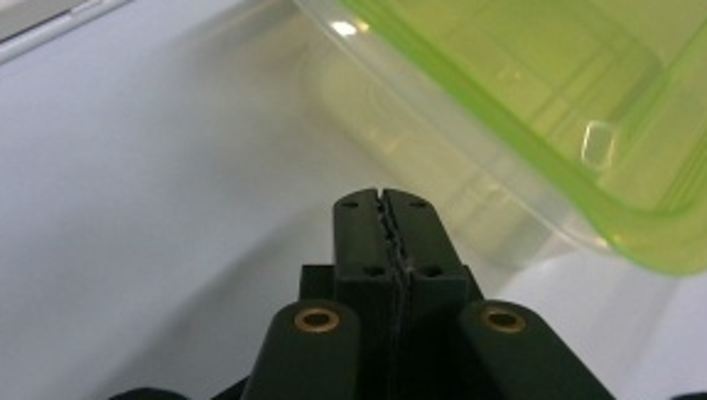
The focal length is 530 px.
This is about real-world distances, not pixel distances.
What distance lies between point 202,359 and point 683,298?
13.6cm

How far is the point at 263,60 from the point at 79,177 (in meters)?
0.063

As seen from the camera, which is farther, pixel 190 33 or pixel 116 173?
pixel 190 33

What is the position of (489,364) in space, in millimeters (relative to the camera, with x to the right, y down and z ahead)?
(16, 20, 64)

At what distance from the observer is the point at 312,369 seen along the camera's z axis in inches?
2.42

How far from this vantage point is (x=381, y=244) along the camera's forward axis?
8.7 cm

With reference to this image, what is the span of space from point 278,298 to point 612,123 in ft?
0.409

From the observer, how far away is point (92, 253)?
0.119m

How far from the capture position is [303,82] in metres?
0.159

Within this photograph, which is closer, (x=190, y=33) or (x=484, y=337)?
(x=484, y=337)

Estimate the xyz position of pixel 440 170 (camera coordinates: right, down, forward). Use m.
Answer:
(0.025, -0.008, 0.156)

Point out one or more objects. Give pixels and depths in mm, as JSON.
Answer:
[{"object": "container", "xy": [556, 60], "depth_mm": 187}]

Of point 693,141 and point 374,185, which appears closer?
point 374,185

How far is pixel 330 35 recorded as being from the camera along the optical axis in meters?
0.165

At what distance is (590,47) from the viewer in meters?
0.195

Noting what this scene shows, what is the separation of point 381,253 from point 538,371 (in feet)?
0.099

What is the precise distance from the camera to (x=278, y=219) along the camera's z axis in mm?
135

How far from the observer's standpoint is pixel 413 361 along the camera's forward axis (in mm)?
79
